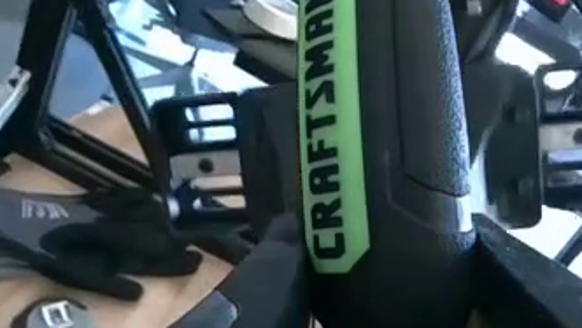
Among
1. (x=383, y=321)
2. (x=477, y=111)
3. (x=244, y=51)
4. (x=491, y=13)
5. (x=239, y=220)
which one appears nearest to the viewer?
(x=383, y=321)

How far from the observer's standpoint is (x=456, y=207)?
0.275ft

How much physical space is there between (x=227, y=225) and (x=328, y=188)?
153 mm

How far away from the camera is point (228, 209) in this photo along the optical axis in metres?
0.234

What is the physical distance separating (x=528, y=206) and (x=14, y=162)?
2.039 ft

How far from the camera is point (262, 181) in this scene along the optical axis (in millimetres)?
202

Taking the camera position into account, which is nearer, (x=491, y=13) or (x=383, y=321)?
(x=383, y=321)

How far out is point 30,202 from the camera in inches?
23.64

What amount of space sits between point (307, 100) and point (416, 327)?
38mm

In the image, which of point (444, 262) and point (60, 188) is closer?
point (444, 262)

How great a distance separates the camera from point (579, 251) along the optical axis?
243.3 centimetres

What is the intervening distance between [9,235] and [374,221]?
54.7 centimetres

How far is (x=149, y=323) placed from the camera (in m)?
0.571

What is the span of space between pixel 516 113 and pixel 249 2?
871mm

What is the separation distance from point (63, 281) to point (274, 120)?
1.444ft

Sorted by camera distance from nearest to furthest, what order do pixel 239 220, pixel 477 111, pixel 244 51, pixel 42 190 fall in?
pixel 477 111 < pixel 239 220 < pixel 42 190 < pixel 244 51

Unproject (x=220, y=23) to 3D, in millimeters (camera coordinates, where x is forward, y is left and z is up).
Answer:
(940, 115, 232)

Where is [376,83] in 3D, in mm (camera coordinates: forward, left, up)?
(84, -13, 12)

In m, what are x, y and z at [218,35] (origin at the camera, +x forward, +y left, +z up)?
(0.949, 0.118, 0.213)

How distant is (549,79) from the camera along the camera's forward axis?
20.5cm

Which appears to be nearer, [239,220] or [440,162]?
[440,162]

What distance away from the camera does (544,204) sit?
21.0 centimetres

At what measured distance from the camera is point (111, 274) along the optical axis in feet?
1.897
